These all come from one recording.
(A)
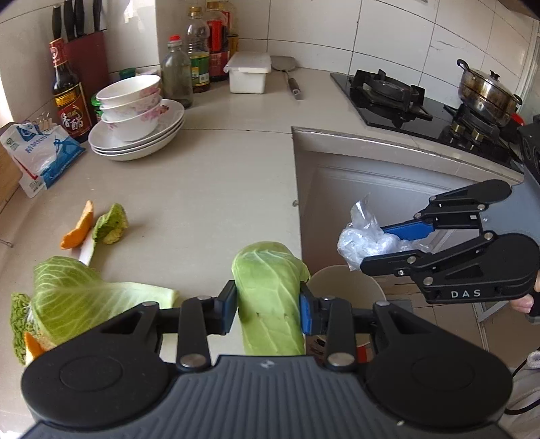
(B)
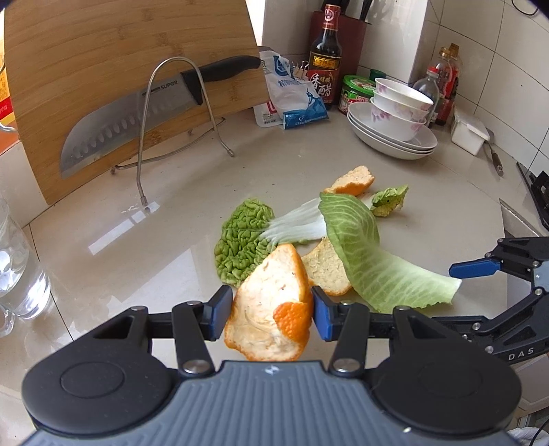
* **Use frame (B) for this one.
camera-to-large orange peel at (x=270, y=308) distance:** 12 centimeters
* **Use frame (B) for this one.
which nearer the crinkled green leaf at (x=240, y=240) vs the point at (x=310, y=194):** the crinkled green leaf at (x=240, y=240)
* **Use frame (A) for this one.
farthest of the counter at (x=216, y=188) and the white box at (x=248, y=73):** the white box
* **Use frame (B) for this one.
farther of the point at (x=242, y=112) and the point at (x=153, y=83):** the point at (x=242, y=112)
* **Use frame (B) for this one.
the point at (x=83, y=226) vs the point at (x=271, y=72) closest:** the point at (x=83, y=226)
